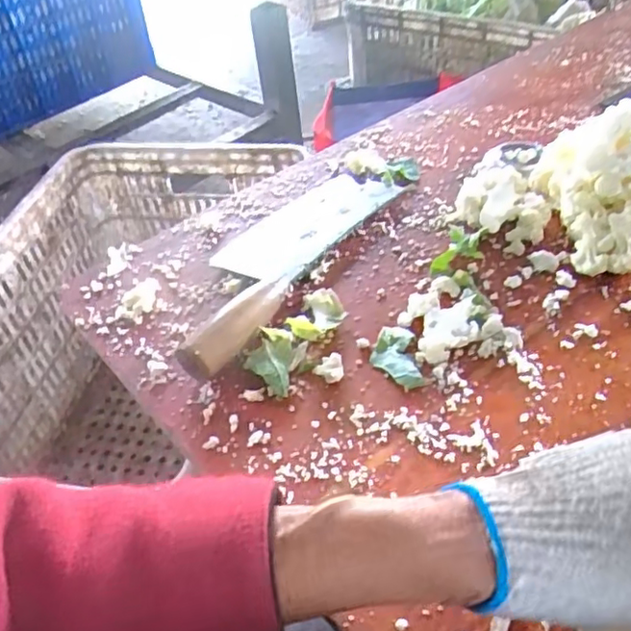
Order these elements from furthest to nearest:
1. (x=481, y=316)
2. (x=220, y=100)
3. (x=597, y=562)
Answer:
(x=220, y=100) > (x=481, y=316) > (x=597, y=562)

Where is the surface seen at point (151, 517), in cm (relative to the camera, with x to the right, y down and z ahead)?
(-6.4, 7.9, 25.3)

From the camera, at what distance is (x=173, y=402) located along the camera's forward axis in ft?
1.353

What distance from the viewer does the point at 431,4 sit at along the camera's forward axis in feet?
3.810

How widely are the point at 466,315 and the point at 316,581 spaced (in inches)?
9.27

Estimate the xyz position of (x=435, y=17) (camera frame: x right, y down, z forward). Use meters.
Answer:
(0.194, -0.482, 1.043)

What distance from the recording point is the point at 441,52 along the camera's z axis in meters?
1.077

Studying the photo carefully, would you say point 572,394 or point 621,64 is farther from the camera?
point 621,64

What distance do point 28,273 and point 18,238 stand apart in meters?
0.046

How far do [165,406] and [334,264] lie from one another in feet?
0.565

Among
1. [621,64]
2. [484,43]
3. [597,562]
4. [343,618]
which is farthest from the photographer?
[484,43]

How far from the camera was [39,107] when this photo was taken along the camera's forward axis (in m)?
1.318

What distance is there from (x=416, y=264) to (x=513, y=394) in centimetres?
13.7

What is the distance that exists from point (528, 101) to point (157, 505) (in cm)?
56.8

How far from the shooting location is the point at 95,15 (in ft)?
4.323

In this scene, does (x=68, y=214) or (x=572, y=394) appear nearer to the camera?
(x=572, y=394)

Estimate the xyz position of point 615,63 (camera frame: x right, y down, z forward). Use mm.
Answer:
(327, -276, 704)

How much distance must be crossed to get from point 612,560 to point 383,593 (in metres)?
0.080

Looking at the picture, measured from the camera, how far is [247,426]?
391 mm

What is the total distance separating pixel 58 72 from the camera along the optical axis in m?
1.264

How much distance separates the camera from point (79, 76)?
1313 millimetres

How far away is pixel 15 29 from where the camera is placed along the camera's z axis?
118.3 cm
